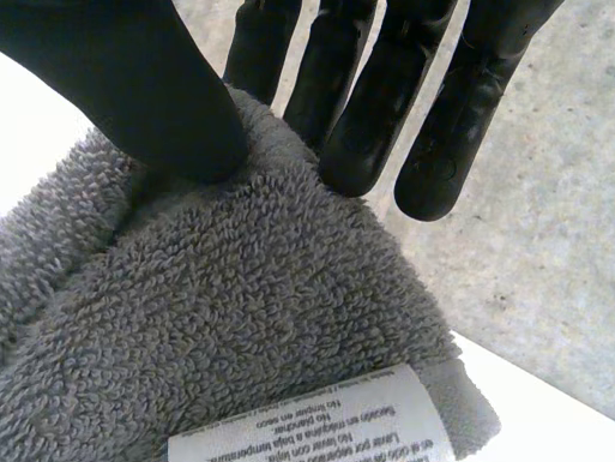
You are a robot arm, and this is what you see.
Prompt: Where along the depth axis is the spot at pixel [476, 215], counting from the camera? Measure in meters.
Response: 0.689 m.

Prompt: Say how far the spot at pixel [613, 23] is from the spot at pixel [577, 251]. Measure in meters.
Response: 0.289 m.

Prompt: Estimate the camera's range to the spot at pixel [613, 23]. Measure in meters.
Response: 0.592 m.

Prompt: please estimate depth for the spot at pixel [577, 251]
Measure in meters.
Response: 0.635 m.

